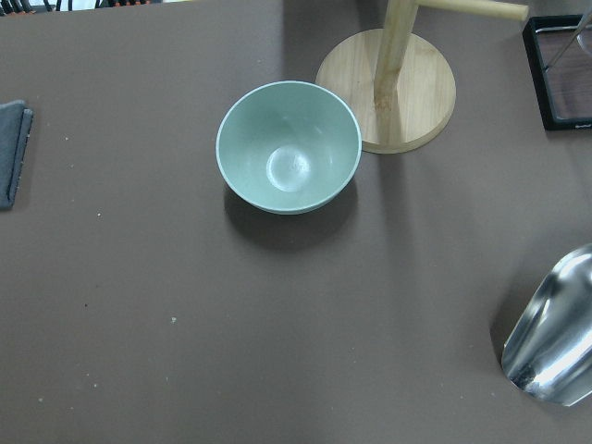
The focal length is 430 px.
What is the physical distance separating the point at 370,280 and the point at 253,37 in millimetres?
309

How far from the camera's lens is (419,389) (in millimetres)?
376

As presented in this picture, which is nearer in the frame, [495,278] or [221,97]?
[495,278]

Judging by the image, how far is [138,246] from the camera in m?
0.429

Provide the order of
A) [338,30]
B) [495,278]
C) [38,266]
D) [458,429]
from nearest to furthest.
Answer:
[458,429], [495,278], [38,266], [338,30]

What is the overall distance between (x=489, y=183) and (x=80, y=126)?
441 millimetres

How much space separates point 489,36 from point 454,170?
173 mm

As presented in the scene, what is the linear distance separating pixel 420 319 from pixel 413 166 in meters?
0.154

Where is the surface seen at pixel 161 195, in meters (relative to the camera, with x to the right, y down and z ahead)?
(-0.141, -0.026, 0.444)

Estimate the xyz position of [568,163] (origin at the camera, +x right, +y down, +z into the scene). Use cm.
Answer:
(27.4, -5.8, 43.1)

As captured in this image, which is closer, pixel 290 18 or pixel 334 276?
pixel 334 276

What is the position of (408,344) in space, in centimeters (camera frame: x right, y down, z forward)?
(10.1, 11.2, 38.8)

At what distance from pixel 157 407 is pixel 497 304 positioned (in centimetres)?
32.2

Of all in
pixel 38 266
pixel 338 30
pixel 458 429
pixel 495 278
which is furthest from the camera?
pixel 338 30

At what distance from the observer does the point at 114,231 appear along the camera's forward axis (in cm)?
43.6

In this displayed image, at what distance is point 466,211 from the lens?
42.2 cm

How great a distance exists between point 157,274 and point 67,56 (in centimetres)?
29.2

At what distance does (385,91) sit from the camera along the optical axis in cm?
44.3

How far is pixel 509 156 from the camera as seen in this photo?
0.436m

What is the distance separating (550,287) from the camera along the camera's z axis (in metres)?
0.365

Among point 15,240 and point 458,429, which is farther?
point 15,240

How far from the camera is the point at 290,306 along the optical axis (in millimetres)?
404

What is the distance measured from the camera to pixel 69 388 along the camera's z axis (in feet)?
1.289
